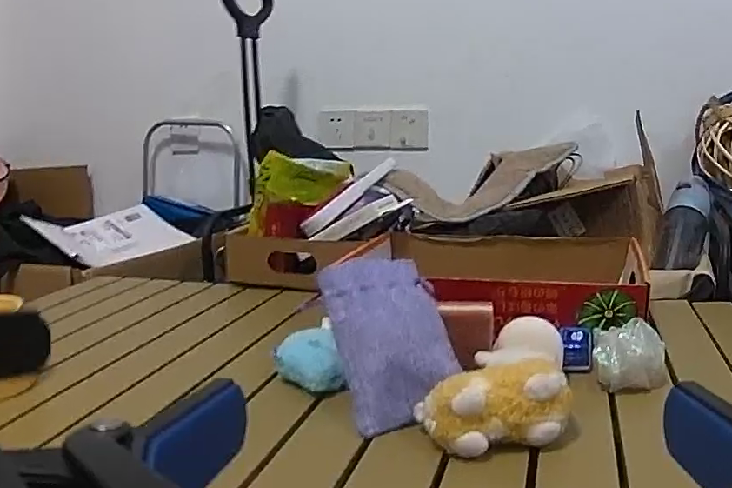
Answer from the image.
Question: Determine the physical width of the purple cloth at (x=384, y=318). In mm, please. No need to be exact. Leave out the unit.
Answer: 84

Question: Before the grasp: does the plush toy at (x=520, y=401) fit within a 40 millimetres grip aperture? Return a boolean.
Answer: False

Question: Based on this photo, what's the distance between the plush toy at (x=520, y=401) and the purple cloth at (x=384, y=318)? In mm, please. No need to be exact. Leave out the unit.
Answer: 129

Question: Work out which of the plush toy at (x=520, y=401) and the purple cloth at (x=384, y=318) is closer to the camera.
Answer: plush toy

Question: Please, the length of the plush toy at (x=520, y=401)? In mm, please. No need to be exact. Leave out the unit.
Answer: 108

